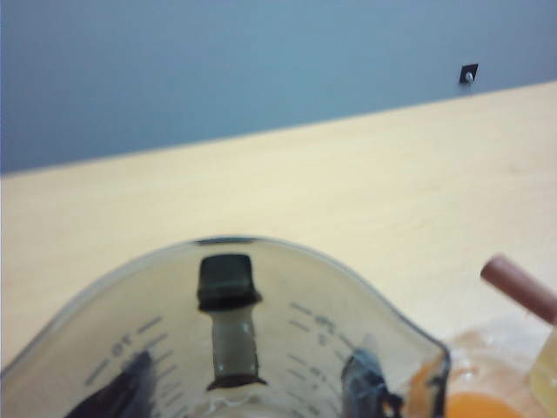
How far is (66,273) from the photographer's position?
0.999ft

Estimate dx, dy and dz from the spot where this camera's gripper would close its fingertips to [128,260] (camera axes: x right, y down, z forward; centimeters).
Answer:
(-11.5, 0.2, 21.8)

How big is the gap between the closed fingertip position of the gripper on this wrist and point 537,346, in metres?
0.22

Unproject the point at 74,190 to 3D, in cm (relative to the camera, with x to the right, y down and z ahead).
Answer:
(-21.6, -2.0, 40.6)

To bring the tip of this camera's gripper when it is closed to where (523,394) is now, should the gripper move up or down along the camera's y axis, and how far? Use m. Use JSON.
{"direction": "down", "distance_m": 0.060}

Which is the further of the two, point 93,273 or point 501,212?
point 501,212

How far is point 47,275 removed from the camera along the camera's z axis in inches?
11.90

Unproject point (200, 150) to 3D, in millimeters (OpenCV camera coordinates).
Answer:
(-102, -72, 472)

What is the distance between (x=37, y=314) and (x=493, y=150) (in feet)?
1.52

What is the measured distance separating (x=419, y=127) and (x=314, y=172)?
175 millimetres

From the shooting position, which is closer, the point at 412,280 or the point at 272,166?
the point at 412,280

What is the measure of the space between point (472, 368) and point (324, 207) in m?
0.18

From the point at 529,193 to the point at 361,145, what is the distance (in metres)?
0.18

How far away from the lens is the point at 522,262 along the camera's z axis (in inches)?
11.73

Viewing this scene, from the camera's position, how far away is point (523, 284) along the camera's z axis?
0.722ft

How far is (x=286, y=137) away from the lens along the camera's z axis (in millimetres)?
495

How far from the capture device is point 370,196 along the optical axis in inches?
14.93

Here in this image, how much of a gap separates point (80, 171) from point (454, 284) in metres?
0.39

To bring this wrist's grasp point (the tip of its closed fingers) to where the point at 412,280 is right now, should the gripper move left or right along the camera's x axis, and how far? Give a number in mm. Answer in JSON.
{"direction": "right", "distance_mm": 101}

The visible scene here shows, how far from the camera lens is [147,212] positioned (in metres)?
0.37

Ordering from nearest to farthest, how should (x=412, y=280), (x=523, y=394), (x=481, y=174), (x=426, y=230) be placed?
1. (x=523, y=394)
2. (x=412, y=280)
3. (x=426, y=230)
4. (x=481, y=174)

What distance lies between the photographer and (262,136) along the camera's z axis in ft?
1.64

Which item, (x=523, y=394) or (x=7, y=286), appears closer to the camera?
(x=523, y=394)

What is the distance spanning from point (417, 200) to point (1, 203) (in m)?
0.40

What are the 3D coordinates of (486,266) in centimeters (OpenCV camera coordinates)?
(11.9, 3.4, 23.4)

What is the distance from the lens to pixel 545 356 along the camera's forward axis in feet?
0.67

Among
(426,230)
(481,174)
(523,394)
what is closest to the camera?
(523,394)
